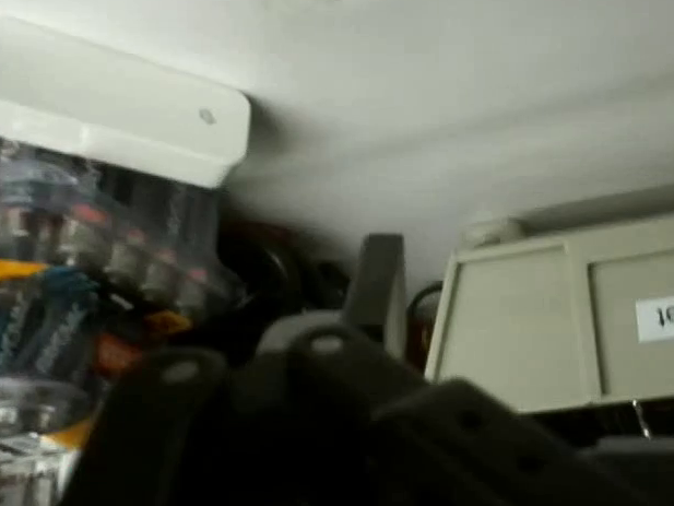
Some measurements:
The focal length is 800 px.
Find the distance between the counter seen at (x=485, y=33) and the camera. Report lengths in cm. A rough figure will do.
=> Roughly 23 centimetres.
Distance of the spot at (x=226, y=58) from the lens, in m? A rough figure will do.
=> Its depth is about 0.25 metres.
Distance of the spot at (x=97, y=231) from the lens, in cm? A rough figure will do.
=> The depth is 25 centimetres.
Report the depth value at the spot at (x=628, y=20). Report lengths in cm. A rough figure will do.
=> I'd say 22 centimetres.
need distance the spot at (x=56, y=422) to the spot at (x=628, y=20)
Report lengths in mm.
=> Roughly 193 millimetres.
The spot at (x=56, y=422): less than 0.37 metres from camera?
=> yes
